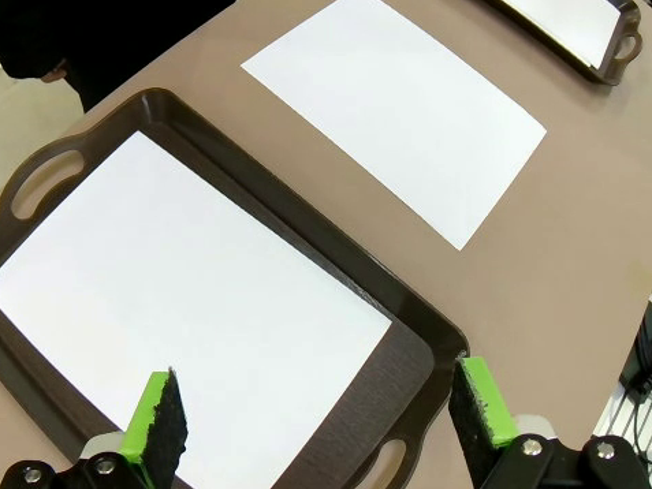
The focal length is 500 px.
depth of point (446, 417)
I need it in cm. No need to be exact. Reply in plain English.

About 41 cm.

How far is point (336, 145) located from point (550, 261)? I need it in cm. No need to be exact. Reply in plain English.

That's roughly 25 cm.

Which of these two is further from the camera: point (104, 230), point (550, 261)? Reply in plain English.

I think point (550, 261).

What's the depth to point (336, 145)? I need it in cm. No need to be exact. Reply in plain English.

Its depth is about 48 cm.

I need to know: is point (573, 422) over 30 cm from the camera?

yes

